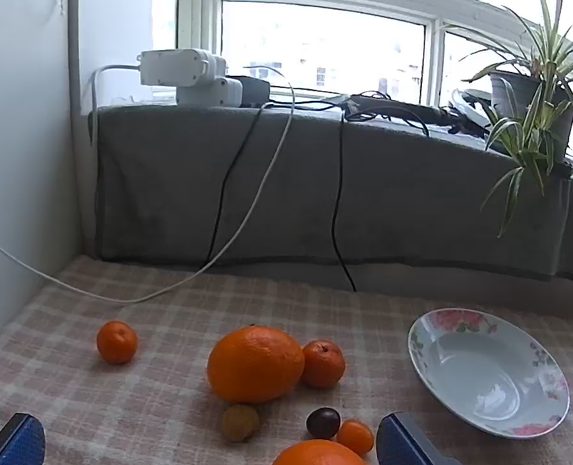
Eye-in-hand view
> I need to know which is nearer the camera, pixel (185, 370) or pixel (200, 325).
pixel (185, 370)
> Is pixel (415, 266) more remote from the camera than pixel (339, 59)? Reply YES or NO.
NO
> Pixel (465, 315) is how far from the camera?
0.394 metres
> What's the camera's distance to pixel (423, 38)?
1.119 metres
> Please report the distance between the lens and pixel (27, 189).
0.364 metres
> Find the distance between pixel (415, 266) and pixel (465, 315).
0.124 metres
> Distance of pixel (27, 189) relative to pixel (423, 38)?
1.199 metres
